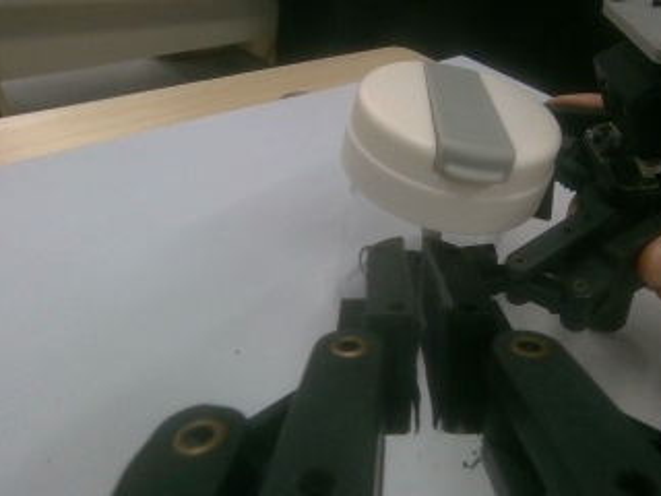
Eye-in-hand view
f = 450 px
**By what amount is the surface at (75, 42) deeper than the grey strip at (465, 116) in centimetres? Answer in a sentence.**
With the grey strip at (465, 116) set to zero depth, the surface at (75, 42) sits at 114.8 centimetres.

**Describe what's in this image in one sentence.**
A black gripper's jaws point at a container with a round white lid on a pale work surface, with another black robotic mechanism and part of someone's hand at the right.

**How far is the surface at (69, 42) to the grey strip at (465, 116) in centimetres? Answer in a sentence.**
The Euclidean distance from the surface at (69, 42) to the grey strip at (465, 116) measures 146.2 centimetres.

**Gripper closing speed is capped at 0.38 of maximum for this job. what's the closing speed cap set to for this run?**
It's capped at 0.38 of maximum.

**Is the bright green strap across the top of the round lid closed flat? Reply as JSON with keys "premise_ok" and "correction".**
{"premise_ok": false, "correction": "The strap across the lid is grey, not bright green."}

